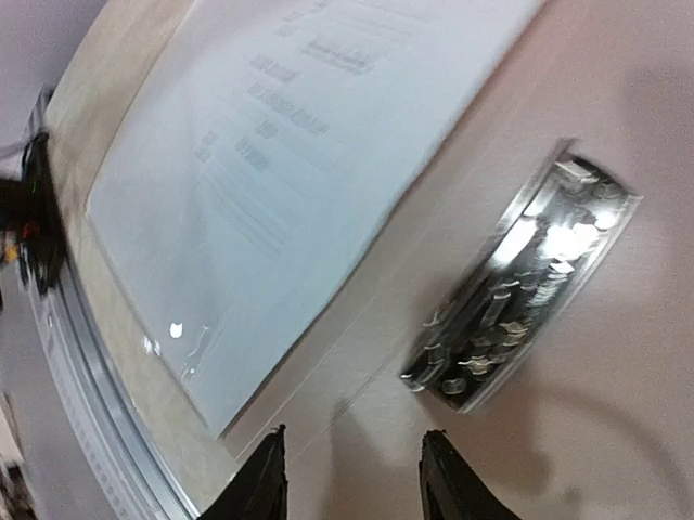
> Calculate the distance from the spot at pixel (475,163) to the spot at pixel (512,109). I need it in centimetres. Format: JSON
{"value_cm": 2.6}
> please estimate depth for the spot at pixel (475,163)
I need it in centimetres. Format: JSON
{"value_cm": 12.5}
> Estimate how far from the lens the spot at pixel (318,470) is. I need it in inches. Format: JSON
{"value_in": 5.7}
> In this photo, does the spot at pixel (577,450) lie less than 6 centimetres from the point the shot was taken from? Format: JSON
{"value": false}
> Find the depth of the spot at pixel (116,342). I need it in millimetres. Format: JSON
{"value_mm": 217}
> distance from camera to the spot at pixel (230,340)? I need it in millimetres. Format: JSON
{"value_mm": 168}
